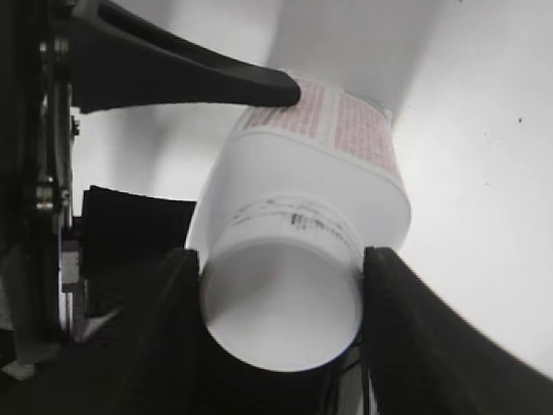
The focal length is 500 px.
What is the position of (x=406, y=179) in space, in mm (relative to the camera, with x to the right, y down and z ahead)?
(59, -13, 224)

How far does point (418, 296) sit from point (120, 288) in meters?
0.11

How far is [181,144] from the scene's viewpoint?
24.0cm

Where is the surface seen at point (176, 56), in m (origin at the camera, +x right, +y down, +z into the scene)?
(-0.028, -0.043, 0.141)

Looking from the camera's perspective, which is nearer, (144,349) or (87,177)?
(144,349)

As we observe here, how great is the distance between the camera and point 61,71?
5.23 inches

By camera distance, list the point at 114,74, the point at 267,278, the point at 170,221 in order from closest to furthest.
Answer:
the point at 267,278 < the point at 114,74 < the point at 170,221

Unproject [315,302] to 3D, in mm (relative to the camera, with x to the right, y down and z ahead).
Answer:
(9, 21, 114)

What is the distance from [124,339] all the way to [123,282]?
0.09 m

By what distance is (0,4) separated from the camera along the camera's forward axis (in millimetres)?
124

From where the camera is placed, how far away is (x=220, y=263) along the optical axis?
113 millimetres

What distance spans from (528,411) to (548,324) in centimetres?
21.4

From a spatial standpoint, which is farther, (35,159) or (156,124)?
(156,124)

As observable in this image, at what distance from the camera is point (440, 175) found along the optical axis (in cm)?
22.0

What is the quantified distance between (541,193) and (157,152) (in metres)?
0.17

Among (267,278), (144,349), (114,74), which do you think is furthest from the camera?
(114,74)

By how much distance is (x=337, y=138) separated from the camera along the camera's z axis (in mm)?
141

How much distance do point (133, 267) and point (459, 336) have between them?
0.387 ft

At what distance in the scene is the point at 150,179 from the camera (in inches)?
9.99

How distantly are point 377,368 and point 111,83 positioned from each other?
0.319 feet

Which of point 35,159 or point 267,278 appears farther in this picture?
point 35,159

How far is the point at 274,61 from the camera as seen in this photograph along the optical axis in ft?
0.69

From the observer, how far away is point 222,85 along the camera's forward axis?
0.493 ft
